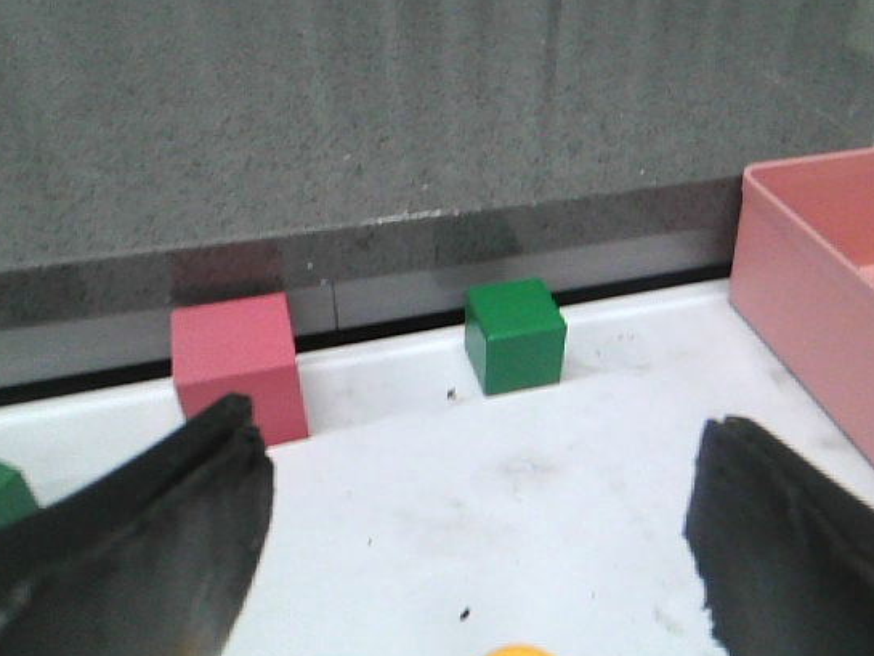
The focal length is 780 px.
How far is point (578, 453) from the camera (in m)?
0.438
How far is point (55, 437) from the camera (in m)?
0.429
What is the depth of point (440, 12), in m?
0.718
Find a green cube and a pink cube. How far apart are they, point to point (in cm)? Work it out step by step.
Green cube: pixel (515, 339), depth ≈ 44.2 cm
Pink cube: pixel (233, 347), depth ≈ 40.7 cm
Offset across the image ≈ 14.6 cm
Depth offset = 44.2 - 40.7 = 3.5 cm
Straight-line distance = √(offset across the image² + depth offset²) = √(14.6² + 3.5²) = 15.0 cm
